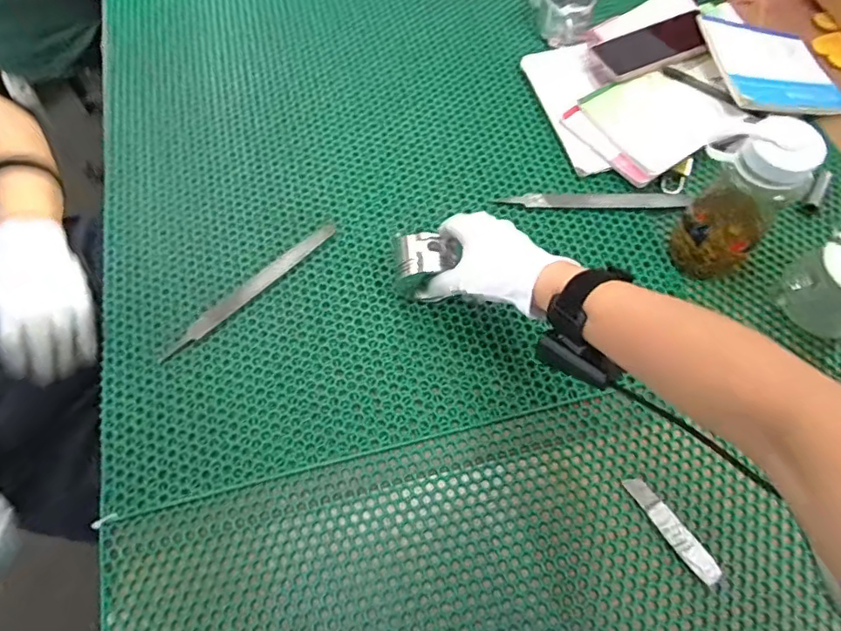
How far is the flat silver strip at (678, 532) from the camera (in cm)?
50.1
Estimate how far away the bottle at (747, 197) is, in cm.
54.4
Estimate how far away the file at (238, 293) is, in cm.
61.5
